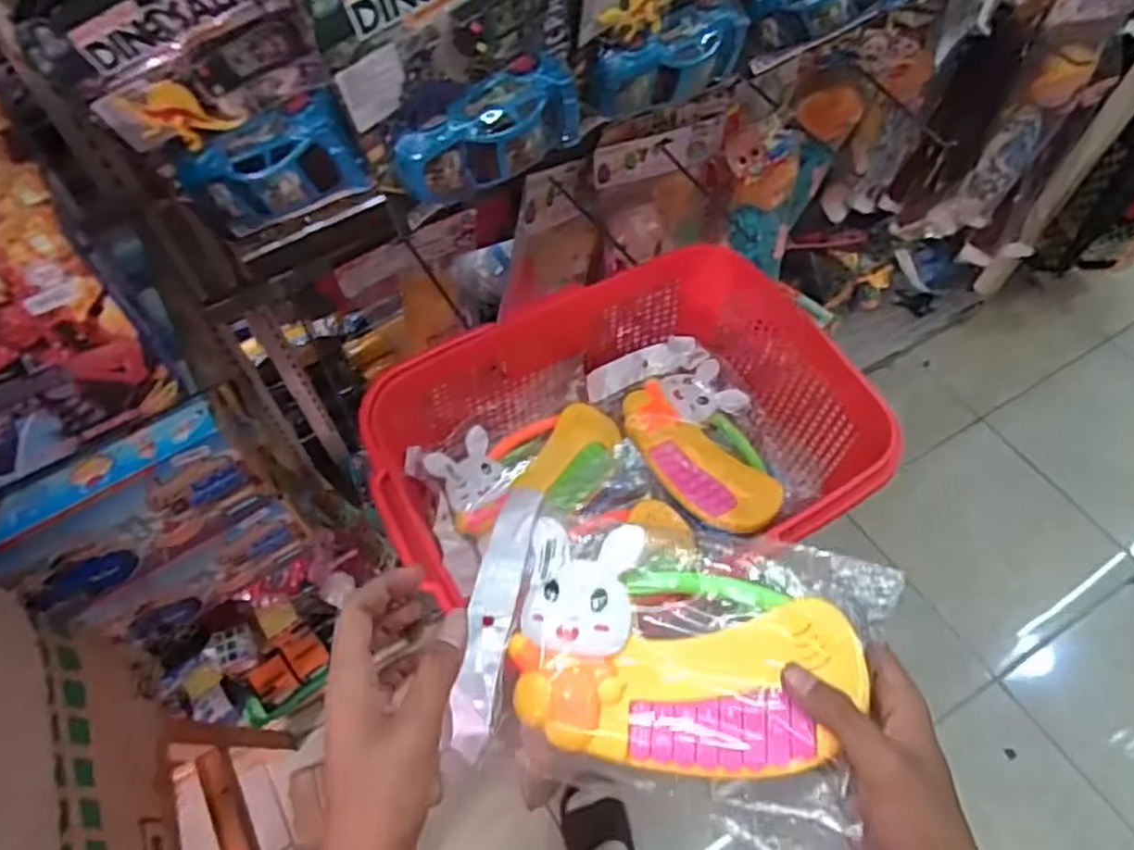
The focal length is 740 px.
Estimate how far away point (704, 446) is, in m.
0.710
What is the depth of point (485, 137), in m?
0.573
